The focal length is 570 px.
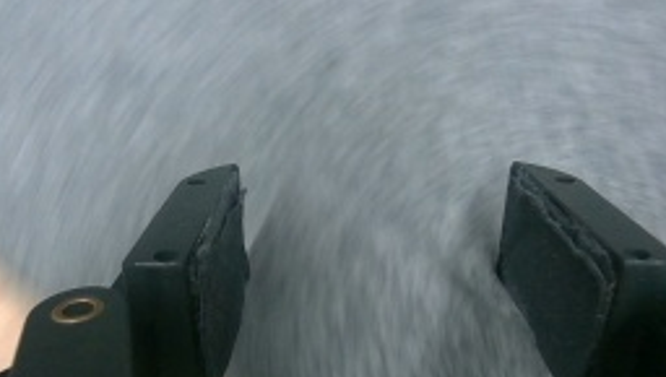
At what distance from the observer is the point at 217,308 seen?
0.077 metres

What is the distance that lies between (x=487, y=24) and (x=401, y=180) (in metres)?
0.040

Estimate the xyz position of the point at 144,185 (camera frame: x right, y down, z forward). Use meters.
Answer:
(-0.036, 0.000, 0.107)

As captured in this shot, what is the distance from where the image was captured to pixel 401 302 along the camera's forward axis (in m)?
0.097

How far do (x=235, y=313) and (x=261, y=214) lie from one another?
0.073ft

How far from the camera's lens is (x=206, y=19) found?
0.122 meters

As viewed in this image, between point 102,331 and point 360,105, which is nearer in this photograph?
point 102,331

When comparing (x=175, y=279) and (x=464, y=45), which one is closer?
(x=175, y=279)

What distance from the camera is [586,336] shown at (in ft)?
0.235

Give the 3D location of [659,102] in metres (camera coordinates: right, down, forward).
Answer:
(0.063, -0.016, 0.109)

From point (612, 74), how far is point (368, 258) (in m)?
0.061

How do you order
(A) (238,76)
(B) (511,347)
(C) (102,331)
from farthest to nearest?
(A) (238,76) > (B) (511,347) > (C) (102,331)

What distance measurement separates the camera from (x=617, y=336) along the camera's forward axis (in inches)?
2.69

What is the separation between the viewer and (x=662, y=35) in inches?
4.52

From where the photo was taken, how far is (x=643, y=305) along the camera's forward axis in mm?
67

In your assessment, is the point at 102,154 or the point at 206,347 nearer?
the point at 206,347

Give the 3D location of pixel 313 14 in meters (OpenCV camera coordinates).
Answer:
(-0.004, -0.037, 0.122)

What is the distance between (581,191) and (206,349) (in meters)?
0.059

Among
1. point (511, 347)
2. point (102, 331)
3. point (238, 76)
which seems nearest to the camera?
point (102, 331)

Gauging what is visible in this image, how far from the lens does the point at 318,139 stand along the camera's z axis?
0.362 ft

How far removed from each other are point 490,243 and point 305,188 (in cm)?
3.5

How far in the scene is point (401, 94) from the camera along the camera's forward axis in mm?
114

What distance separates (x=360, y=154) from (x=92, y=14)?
0.066 m
